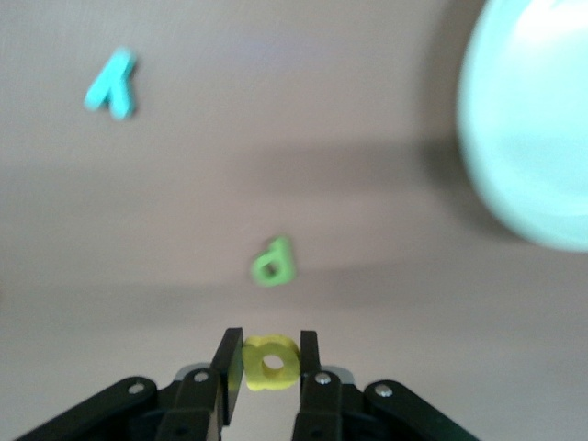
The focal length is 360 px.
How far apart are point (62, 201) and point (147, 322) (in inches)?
3.96

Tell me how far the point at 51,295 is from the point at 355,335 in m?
0.219

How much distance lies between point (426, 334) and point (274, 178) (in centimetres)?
16.7

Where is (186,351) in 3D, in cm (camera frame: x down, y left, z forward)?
(9.7, 8.3, 26.6)

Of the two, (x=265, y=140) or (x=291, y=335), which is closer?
(x=265, y=140)

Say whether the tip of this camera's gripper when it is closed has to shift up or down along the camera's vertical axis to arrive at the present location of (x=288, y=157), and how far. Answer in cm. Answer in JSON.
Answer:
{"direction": "up", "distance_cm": 9.9}

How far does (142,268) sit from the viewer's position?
0.792 ft

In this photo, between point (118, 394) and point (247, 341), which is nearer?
point (118, 394)

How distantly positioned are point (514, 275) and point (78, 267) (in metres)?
0.306

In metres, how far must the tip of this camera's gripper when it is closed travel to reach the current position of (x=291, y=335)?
0.105

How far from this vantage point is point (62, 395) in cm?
27.7

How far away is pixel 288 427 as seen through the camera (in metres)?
0.298

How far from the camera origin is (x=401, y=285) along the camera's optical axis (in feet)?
0.833

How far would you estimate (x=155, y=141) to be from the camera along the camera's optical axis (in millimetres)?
212

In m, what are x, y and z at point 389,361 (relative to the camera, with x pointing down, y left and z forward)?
(0.109, -0.073, 0.277)

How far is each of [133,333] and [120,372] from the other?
3.9cm

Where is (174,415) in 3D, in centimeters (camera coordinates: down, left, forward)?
(5.1, 3.2, 9.3)

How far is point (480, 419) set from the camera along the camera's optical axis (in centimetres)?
30.3

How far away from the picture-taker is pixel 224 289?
249 mm

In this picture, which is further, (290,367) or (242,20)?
(242,20)

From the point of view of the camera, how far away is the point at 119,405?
102mm

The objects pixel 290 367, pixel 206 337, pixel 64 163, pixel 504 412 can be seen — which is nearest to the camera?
pixel 290 367

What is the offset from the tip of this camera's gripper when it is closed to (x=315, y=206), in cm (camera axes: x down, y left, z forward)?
(-7.0, -2.3, 6.7)

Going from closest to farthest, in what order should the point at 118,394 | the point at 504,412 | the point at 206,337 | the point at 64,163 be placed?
the point at 118,394 < the point at 64,163 < the point at 206,337 < the point at 504,412

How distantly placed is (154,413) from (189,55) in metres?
0.177

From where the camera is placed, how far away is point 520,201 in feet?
0.716

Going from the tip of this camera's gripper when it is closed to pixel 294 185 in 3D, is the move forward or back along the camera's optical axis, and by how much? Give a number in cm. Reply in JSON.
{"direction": "forward", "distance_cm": 6.2}
